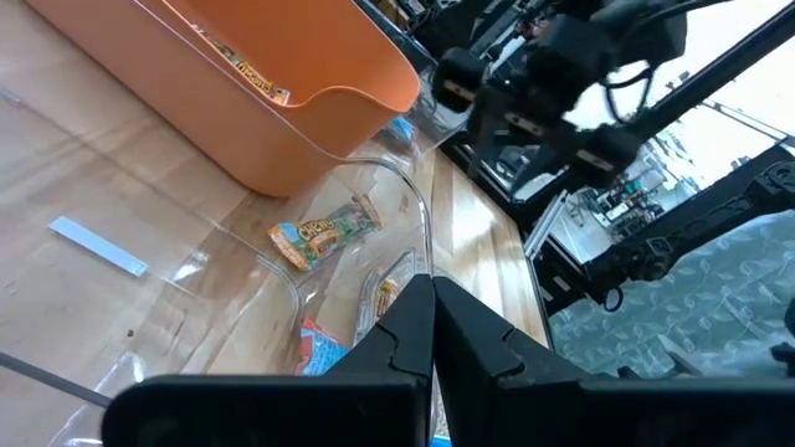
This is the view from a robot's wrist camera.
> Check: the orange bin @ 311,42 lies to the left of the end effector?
yes
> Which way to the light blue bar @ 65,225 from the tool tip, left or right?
left
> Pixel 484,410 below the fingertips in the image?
yes
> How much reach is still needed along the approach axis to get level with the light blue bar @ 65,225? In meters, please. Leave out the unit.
0.078
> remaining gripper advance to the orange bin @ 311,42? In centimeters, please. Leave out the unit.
32.5
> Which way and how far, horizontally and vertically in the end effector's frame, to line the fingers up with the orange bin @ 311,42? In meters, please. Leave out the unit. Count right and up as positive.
[-0.097, 0.091]
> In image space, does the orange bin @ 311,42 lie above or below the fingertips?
above
